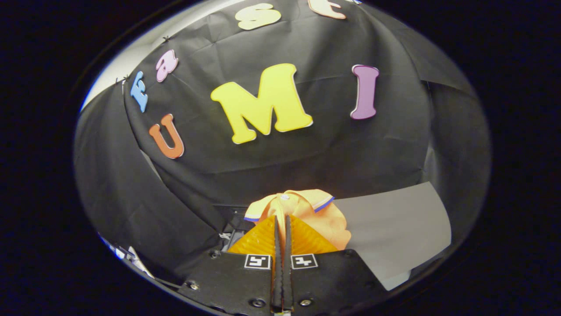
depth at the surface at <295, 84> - 18.0 inches.
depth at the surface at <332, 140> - 23.4 inches.
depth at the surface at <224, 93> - 19.0 inches.
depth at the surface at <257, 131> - 22.9 inches.
